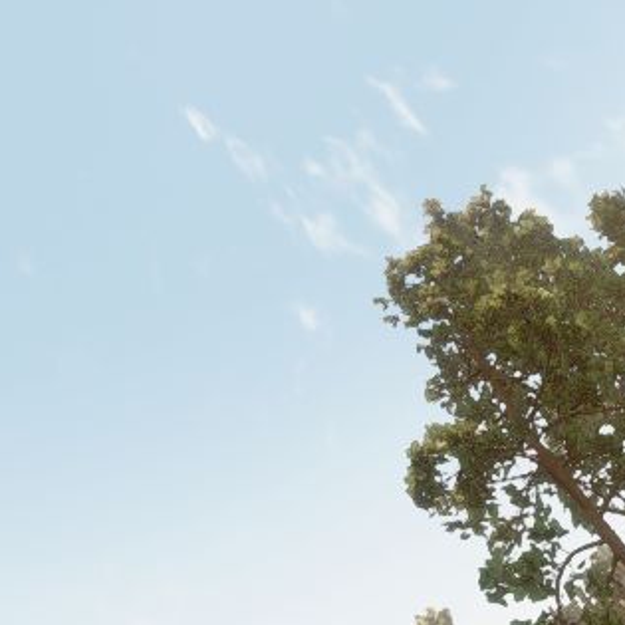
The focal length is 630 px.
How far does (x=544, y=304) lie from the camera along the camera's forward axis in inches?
1618

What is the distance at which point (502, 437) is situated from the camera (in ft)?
118

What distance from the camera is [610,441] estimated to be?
36286mm

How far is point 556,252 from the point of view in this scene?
60.5 m

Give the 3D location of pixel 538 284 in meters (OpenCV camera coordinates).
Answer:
(20.35, -2.50, 53.97)

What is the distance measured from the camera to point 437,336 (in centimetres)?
4609

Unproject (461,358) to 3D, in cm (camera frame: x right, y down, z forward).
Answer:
(1223, 361, 4997)

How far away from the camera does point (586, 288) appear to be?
51897mm

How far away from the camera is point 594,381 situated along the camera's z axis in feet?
123

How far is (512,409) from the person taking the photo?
41.5m

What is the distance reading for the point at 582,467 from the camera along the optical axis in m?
39.9

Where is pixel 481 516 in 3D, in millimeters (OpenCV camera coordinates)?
(10286, 12127, 37416)
